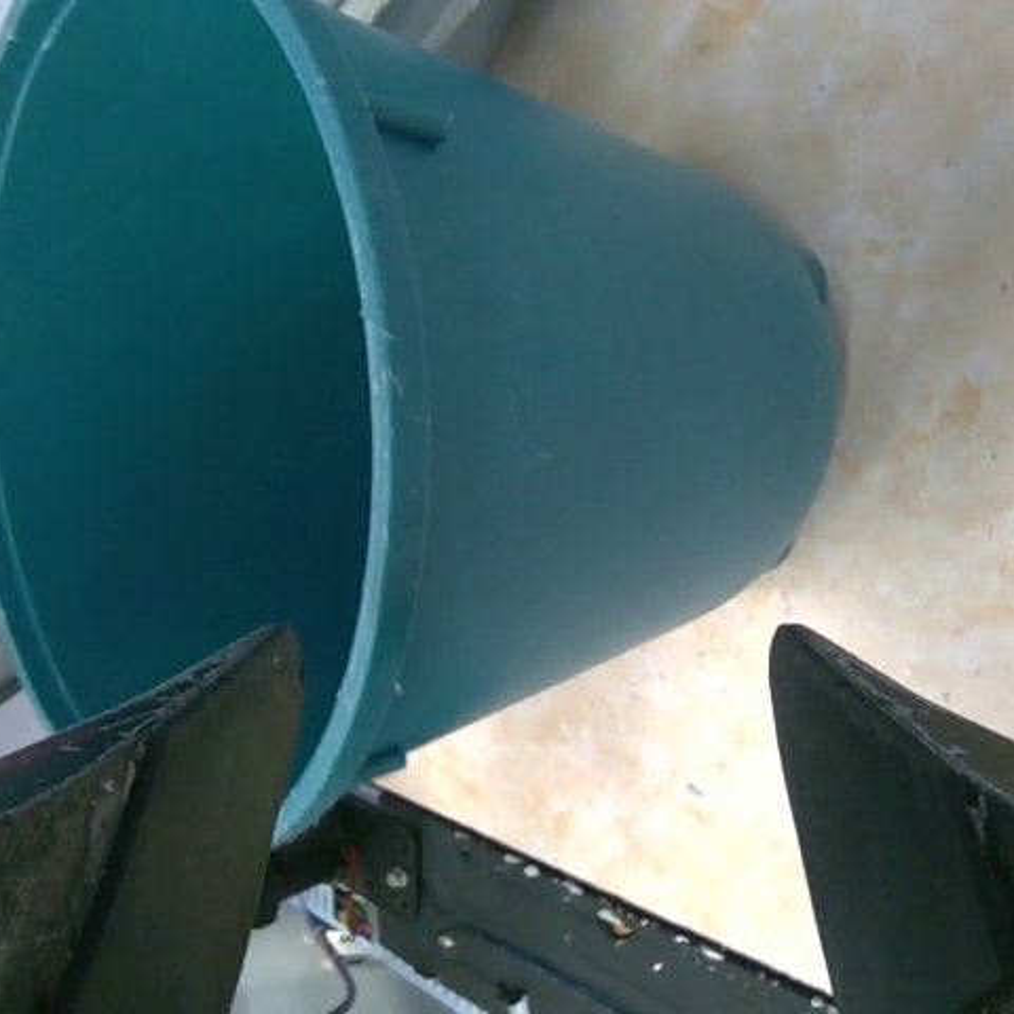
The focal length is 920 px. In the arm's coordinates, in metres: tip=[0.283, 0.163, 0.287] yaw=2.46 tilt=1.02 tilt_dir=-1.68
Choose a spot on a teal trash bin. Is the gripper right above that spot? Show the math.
Teal trash bin: pixel (398, 353)
Where the gripper would land: (1008, 530)
Error right in the picture ≈ -0.035 m
Error up in the picture ≈ 0.048 m
Picture right, in the arm's axes = (cos(yaw), sin(yaw)) = (cos(2.46), sin(2.46)) = (-0.777, 0.630)
Picture up, in the arm's axes = (-sin(yaw), cos(yaw)) = (-0.630, -0.777)
Move = error right × picture right + error up × picture up = -0.035 × (-0.777, 0.630) + 0.048 × (-0.630, -0.777) = (-0.003, -0.059) m
New position = tip + move = (0.283, 0.163) + (-0.003, -0.059) = (0.280, 0.104) m
Distance to move = √((-0.003)² + (-0.059)²) = 0.059 m
Lined up (within 0.02 m)? 0.059 ≥ 0.02, so no
